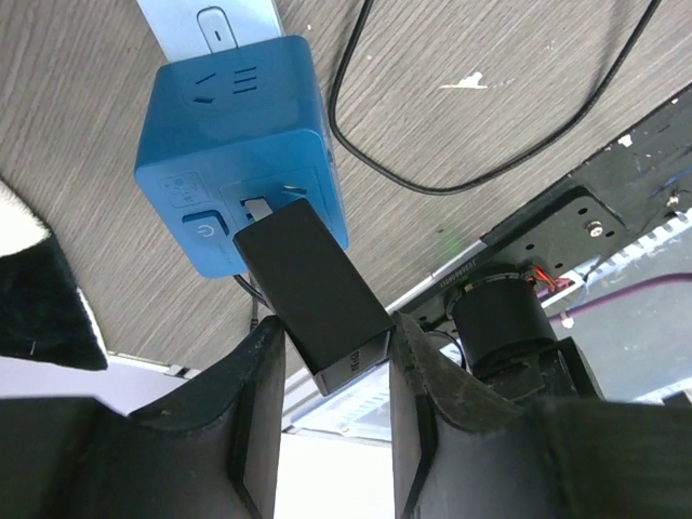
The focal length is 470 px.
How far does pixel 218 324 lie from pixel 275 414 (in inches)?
10.19

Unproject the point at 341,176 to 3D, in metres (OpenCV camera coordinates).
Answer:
(-0.003, -0.046, 0.262)

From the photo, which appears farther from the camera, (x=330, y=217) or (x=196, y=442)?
(x=330, y=217)

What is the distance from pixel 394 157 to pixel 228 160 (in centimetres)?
13.5

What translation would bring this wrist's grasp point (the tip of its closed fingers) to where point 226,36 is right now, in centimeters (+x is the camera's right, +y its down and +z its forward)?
(-3.8, -9.9, 1.7)

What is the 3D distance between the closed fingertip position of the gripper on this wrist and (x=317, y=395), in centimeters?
35.4

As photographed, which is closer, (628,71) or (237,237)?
(237,237)

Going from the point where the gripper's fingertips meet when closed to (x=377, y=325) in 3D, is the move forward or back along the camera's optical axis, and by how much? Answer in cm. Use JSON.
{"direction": "back", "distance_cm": 2.6}

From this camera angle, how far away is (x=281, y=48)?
6.45 inches

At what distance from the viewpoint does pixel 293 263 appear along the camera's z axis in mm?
133

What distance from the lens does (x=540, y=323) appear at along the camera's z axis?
301mm

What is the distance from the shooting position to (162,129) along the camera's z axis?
0.146m

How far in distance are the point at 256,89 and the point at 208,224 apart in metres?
0.047

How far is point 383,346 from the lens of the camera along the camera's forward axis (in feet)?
0.418

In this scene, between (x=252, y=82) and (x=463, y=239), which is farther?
(x=463, y=239)

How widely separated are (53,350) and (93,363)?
0.029 meters

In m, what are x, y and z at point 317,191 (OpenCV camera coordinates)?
(-0.009, -0.022, 0.151)

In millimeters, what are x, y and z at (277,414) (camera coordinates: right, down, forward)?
(-17, 39, 116)

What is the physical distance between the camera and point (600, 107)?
0.250 metres

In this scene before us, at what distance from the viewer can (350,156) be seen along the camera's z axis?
0.251m

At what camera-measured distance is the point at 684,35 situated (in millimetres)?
223

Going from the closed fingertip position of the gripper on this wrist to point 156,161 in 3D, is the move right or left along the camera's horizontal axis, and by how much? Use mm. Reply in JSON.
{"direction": "left", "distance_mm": 52}

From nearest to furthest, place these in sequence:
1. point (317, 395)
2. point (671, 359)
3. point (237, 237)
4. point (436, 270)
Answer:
point (237, 237), point (436, 270), point (317, 395), point (671, 359)

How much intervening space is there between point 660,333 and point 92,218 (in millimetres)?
524

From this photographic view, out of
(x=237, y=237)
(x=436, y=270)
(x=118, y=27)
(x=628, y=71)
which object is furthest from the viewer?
(x=436, y=270)

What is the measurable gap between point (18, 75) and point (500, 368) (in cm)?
29.9

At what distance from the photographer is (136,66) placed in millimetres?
197
